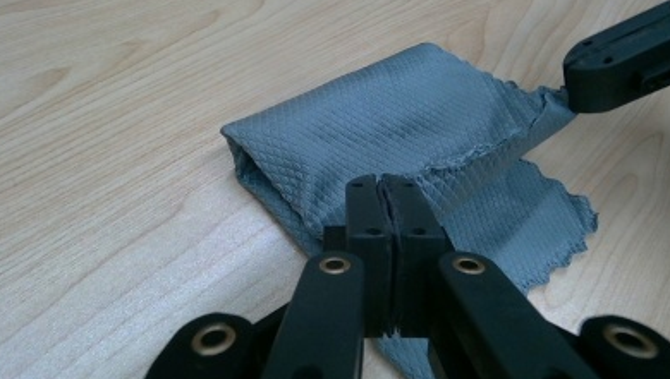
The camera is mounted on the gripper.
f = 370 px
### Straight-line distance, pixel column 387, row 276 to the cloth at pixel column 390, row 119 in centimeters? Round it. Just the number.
8

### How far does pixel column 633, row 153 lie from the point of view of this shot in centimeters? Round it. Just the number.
20

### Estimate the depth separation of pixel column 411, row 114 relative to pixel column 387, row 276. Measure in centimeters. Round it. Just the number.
6

